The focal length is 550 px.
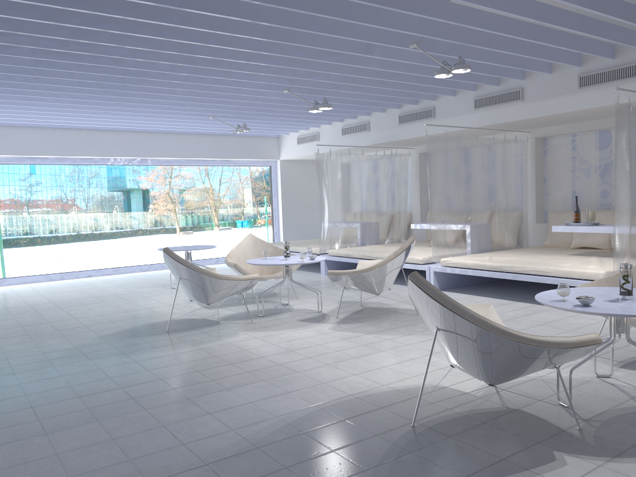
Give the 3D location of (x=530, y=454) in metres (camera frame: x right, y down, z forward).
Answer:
(0.90, 0.92, 2.35)

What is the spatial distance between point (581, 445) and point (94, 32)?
172 inches

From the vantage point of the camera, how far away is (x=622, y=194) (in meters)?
4.79

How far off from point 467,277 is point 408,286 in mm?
4428

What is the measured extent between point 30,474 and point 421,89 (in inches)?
238

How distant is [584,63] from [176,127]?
6.40 m

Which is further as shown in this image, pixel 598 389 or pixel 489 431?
pixel 598 389

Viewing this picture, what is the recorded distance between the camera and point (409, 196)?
9.88 metres

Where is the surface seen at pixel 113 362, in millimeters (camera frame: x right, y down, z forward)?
(-1487, 903, 4014)

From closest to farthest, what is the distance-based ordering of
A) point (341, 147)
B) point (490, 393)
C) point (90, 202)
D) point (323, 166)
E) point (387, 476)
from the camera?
point (387, 476) < point (490, 393) < point (323, 166) < point (341, 147) < point (90, 202)

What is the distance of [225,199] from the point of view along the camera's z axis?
40.8 feet

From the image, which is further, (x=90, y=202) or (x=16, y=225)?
(x=90, y=202)

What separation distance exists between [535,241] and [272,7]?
5170mm

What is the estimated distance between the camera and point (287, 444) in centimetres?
254

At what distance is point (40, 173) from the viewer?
1026 centimetres

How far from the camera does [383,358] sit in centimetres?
387

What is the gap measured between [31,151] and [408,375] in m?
7.50

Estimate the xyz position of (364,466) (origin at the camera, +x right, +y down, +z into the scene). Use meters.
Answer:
(0.20, 0.95, 2.29)

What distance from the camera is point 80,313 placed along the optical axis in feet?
19.7

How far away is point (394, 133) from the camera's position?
8363 millimetres

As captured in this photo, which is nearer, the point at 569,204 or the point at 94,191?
the point at 569,204

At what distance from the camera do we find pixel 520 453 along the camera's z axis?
7.74 feet

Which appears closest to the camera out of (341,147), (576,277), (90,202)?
(576,277)
